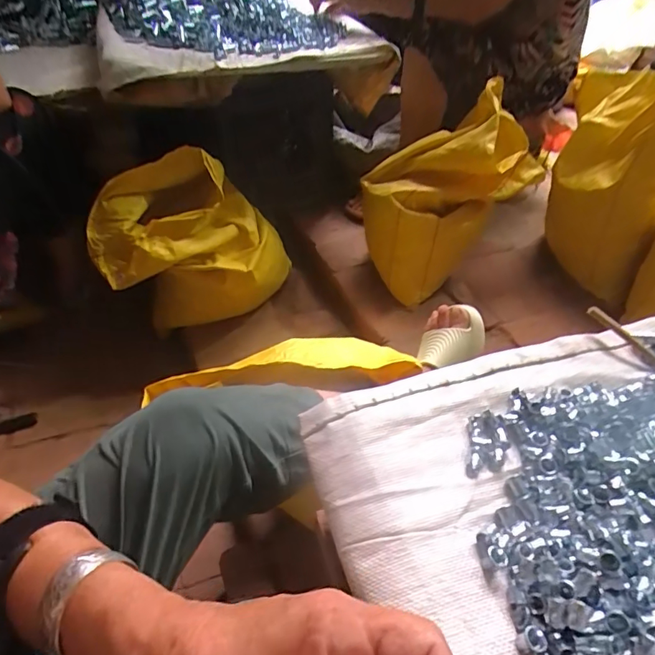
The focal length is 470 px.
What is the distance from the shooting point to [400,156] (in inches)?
42.06

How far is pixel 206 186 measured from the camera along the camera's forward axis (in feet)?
3.15

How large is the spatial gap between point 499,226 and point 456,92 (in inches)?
15.06

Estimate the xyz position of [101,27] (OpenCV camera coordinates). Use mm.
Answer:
(-539, -716, 1130)

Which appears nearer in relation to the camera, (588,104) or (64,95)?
(64,95)

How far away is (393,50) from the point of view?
103.1 cm

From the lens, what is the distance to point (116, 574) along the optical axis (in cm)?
23.9

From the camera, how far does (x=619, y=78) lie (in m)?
1.11

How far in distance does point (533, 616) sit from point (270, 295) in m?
0.90

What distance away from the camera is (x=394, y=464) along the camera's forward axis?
315 mm

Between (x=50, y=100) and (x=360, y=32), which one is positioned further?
(x=360, y=32)

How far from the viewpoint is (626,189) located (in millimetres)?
1044

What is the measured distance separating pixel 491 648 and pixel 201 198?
3.008 ft

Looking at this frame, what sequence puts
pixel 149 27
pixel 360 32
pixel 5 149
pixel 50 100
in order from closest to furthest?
pixel 5 149 → pixel 50 100 → pixel 149 27 → pixel 360 32

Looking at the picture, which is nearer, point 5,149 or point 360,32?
point 5,149

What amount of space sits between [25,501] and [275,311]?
2.699 ft

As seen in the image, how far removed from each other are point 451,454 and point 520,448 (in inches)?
1.97

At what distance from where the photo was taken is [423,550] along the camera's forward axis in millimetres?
277

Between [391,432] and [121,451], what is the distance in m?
0.23

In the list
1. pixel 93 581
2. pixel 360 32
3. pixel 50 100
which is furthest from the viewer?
pixel 360 32

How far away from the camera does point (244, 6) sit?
920 mm

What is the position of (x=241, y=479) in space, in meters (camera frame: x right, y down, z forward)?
(-0.081, 0.144, 0.447)

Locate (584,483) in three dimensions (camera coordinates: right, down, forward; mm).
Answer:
(167, 101, 307)
